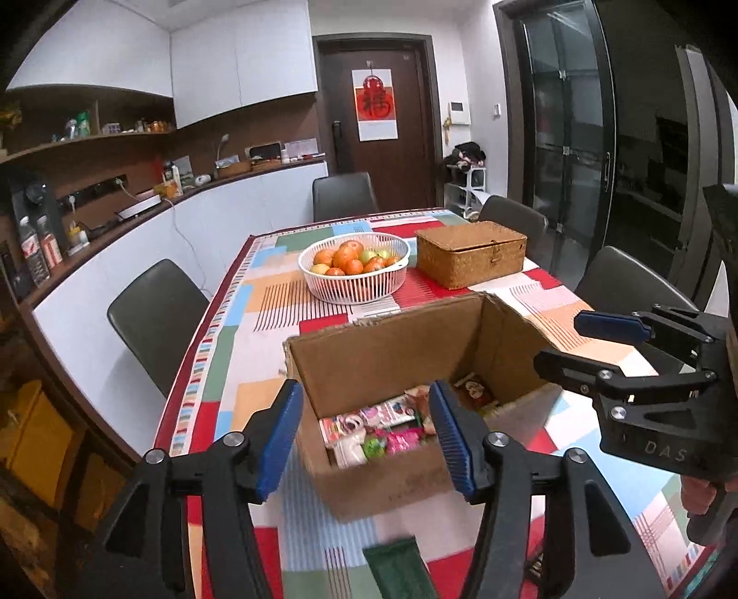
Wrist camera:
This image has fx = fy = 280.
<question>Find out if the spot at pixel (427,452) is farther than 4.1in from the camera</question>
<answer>yes</answer>
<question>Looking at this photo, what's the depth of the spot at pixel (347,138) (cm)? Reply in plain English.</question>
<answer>The spot at pixel (347,138) is at a depth of 203.8cm.</answer>
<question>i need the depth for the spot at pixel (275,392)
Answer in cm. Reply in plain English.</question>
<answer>The spot at pixel (275,392) appears at a camera distance of 40.9cm.</answer>
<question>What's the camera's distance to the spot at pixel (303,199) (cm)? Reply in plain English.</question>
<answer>From the lens, the spot at pixel (303,199) is about 182.8cm away.</answer>
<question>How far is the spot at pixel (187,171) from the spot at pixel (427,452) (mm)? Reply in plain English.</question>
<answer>The actual distance between the spot at pixel (187,171) and the spot at pixel (427,452) is close to 2466mm.</answer>
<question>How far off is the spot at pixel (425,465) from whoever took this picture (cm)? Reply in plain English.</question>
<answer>From where the picture was taken, the spot at pixel (425,465) is about 18.5cm away.</answer>
